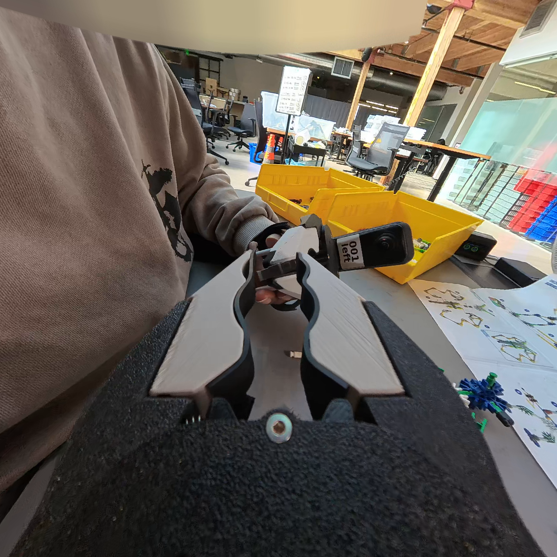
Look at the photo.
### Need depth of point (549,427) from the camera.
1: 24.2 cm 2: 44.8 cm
1

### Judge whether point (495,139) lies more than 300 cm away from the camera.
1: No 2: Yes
2

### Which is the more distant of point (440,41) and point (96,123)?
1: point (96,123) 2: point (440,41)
2

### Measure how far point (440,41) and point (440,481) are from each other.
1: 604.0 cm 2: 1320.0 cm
1

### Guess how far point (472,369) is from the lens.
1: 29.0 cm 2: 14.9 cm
1

